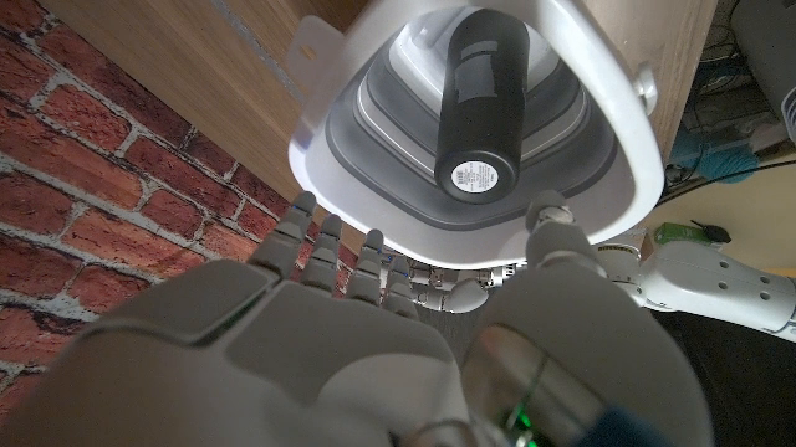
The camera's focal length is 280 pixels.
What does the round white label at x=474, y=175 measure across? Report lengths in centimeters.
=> Best guess: 3.8 cm.
